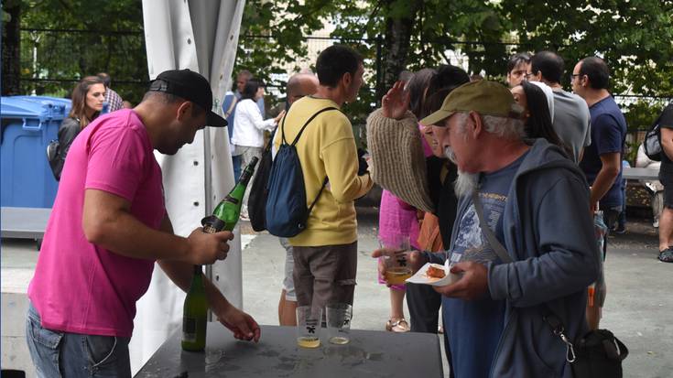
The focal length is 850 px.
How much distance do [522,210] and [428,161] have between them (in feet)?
5.37

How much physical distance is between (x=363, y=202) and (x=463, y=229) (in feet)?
35.5

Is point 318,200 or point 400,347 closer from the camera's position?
point 400,347

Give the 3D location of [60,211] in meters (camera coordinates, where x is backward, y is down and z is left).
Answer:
(-2.75, 0.07, 0.89)

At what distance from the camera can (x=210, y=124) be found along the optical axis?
3033 mm

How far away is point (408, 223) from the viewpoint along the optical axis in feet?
18.4

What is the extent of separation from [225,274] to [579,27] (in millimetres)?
8620

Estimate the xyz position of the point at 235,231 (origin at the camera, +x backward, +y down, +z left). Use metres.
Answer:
(-4.67, 0.23, 0.55)

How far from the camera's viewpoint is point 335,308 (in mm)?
2998

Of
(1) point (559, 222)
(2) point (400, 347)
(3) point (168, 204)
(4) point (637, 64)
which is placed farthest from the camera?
(4) point (637, 64)

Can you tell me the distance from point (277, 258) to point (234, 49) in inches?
205

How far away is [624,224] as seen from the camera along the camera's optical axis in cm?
1123

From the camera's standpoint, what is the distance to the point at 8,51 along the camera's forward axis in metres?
13.5

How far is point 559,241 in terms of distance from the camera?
2465 mm

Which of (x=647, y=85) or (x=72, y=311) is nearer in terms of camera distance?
(x=72, y=311)

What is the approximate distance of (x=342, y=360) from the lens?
283 cm

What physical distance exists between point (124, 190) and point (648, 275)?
7688 millimetres

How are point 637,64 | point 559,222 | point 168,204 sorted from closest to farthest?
point 559,222 < point 168,204 < point 637,64

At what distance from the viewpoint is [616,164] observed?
228 inches

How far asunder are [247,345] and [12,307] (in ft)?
8.66

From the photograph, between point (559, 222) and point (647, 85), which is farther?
point (647, 85)

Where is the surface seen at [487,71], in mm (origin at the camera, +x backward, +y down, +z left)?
(-12789, -1760, -2268)

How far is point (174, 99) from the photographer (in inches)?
112
